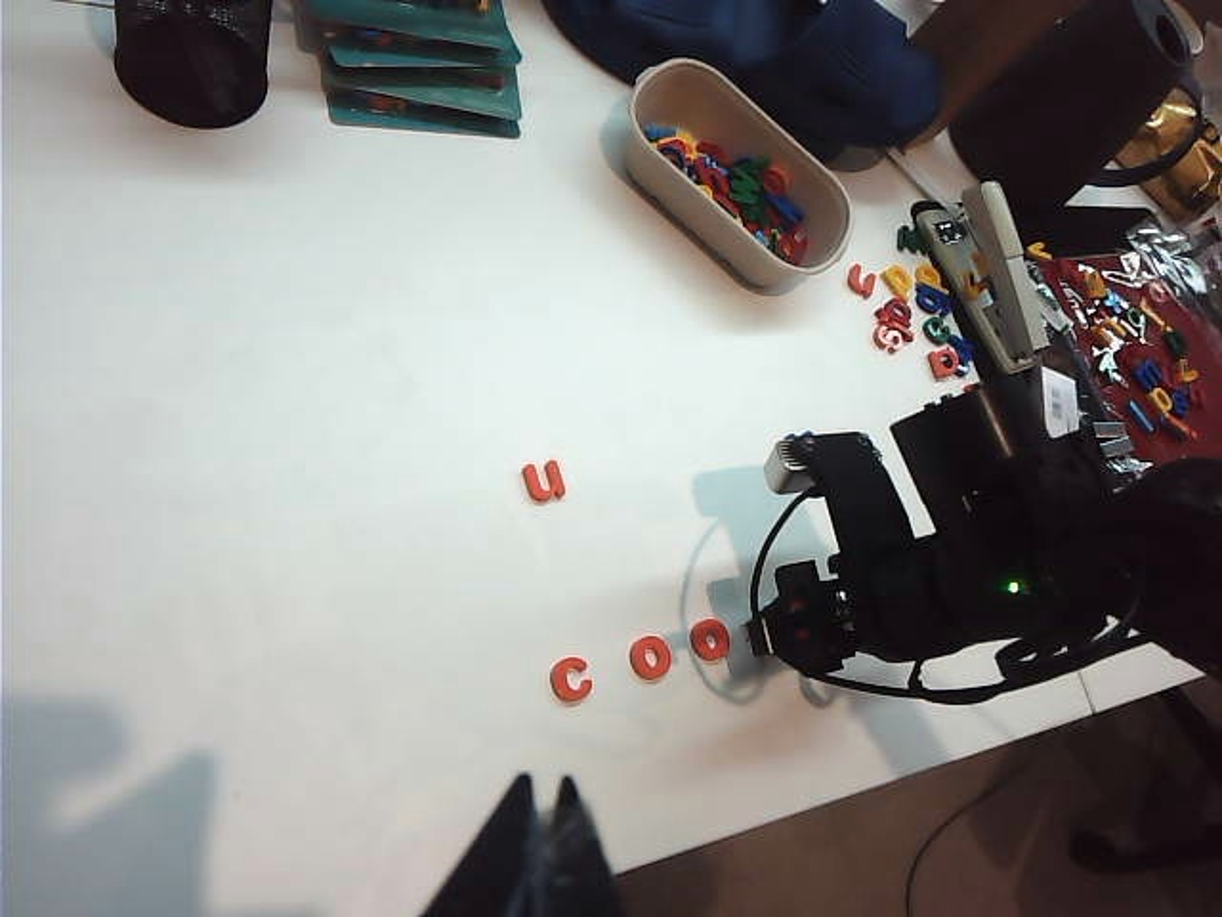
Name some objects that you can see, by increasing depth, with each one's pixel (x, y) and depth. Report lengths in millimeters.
- red letter: [560, 682]; 480 mm
- black mesh pen holder: [193, 63]; 501 mm
- red letter: [652, 656]; 509 mm
- red letter: [535, 488]; 517 mm
- red letter: [711, 642]; 528 mm
- teal plastic packet: [348, 46]; 550 mm
- teal plastic packet: [346, 107]; 566 mm
- teal plastic packet: [485, 92]; 602 mm
- beige plastic container: [692, 94]; 662 mm
- red letter: [944, 362]; 711 mm
- grey stapler: [976, 247]; 745 mm
- black cup: [1049, 127]; 782 mm

